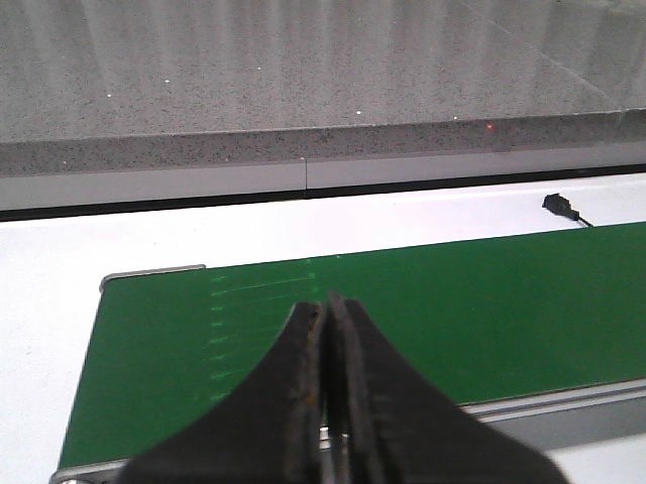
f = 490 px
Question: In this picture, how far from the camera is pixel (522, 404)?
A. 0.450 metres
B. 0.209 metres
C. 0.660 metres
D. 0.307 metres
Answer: D. 0.307 metres

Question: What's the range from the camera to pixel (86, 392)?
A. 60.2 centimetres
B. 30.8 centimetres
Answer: B. 30.8 centimetres

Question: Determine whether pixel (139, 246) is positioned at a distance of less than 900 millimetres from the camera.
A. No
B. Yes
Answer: B. Yes

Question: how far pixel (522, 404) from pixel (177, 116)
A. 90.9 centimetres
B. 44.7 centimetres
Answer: B. 44.7 centimetres

